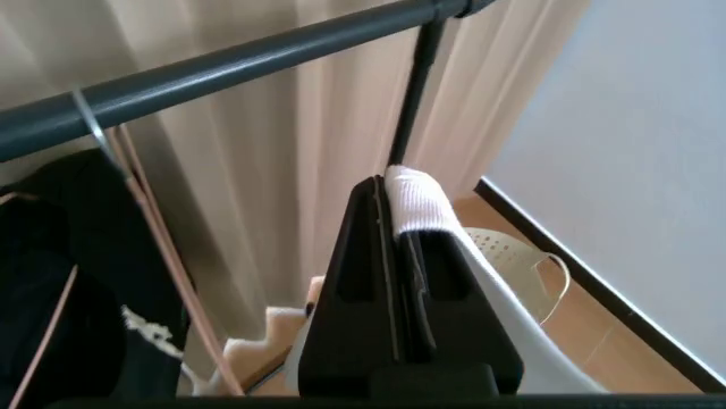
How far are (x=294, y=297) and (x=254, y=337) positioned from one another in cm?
18.8

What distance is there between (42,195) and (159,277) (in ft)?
0.585

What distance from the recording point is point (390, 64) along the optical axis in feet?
2.405

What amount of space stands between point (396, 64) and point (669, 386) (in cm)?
155.2

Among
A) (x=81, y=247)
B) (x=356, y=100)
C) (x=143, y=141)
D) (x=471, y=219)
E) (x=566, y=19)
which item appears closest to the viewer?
(x=81, y=247)

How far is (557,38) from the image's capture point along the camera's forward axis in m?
1.166

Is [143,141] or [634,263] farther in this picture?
[634,263]

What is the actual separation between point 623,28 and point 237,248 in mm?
1231

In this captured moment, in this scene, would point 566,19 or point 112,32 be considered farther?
point 566,19

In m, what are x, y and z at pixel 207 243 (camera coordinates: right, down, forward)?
(-0.296, 0.078, 0.719)

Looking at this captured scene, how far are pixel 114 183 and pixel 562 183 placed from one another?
58.49 inches

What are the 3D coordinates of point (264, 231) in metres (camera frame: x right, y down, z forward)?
(-0.238, 0.069, 0.933)

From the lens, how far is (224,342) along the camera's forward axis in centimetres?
120.0

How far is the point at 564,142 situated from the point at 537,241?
19.54 inches

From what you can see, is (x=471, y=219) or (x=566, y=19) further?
(x=471, y=219)

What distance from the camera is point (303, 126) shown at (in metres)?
0.668

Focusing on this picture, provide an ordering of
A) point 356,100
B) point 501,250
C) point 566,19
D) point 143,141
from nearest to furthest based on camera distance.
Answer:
1. point 143,141
2. point 356,100
3. point 566,19
4. point 501,250

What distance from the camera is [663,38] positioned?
101.5 cm

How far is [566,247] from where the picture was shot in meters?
1.557

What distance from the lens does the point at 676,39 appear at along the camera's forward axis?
0.993 meters

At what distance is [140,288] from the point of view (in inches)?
16.91

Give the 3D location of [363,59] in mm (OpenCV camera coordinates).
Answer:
(8, -272, 703)

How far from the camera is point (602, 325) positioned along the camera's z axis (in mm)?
1489
